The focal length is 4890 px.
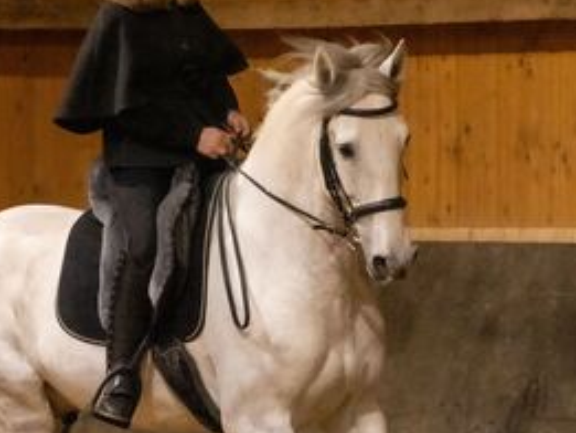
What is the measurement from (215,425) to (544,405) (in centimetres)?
159

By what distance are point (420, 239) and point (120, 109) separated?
11.7 ft

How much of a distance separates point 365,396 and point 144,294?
2.70ft

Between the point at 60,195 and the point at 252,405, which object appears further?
the point at 60,195

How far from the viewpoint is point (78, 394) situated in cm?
1611

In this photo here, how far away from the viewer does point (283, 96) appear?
604 inches

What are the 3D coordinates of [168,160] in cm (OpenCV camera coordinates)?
(-38, -18, 1570)

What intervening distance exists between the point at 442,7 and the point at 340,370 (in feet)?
25.3

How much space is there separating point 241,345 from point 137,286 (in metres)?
0.48

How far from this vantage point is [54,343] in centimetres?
1613

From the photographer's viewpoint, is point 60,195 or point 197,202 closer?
point 197,202

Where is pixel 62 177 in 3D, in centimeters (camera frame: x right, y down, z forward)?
(-110, -19, 2380)

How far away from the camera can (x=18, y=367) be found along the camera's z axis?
53.9ft

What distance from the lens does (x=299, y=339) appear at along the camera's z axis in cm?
1497

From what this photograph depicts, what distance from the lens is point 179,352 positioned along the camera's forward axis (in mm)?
15567

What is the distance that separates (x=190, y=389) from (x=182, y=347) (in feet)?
0.46

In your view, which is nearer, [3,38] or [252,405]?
[252,405]

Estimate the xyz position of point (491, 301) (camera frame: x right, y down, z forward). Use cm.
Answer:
(72, 30, 1738)

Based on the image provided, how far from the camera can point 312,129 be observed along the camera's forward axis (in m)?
15.0

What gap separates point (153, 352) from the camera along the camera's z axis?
1568 cm

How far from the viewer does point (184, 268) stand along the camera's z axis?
15.5 meters
